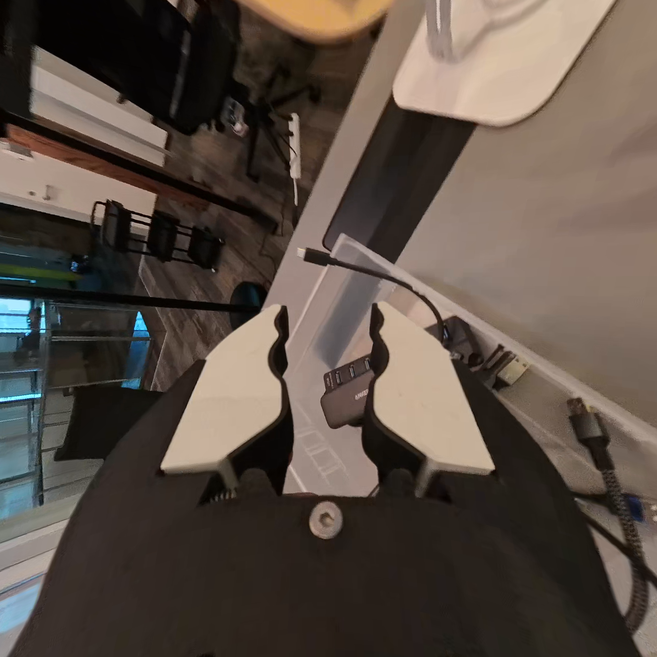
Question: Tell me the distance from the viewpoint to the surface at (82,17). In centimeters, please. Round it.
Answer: It's roughly 116 cm from the lens.

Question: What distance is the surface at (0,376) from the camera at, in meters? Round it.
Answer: The camera is 3.96 m from the surface at (0,376).

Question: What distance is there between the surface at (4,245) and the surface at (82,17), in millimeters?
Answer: Estimated: 3474 mm.

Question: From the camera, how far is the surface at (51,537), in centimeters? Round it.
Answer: About 332 cm from the camera.

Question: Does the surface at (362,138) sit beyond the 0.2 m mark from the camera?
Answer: Yes.

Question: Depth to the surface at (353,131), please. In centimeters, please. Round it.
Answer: Depth: 36 cm.

